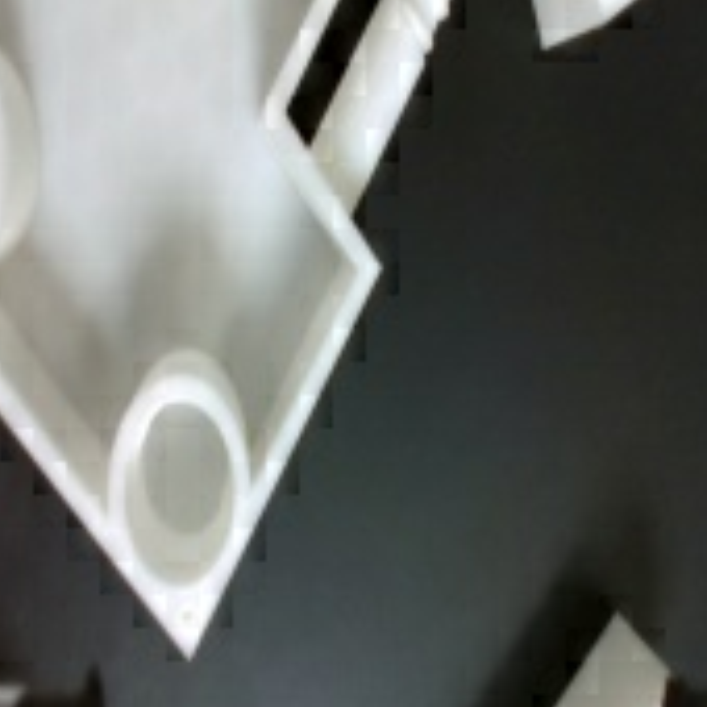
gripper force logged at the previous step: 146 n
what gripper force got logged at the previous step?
the gripper force logged was 146 n.
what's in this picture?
a blurry close-up of a white plastic-looking part with raised edges and a round hollow post in its corner, on a dark surface with bits of other pale pieces around it.
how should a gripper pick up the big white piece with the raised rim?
pinch it gently by the rim
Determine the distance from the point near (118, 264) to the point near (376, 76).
roughly 7.3 cm
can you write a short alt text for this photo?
white molded parts lying on a dark surface.
